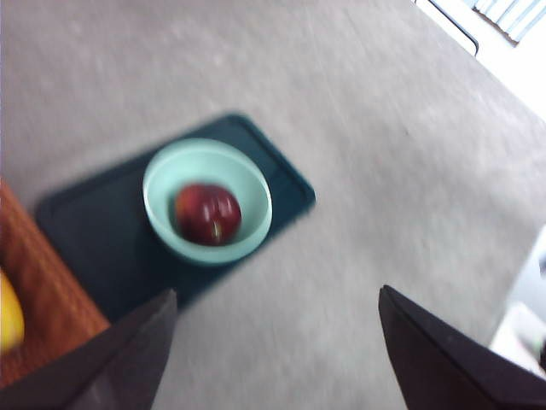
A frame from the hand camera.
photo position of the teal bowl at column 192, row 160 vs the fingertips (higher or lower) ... higher
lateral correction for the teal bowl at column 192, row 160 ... left
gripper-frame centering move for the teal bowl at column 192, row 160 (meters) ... left by 0.092; down by 0.026
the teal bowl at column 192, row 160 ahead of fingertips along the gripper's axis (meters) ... 0.291
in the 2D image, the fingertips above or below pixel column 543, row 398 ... above
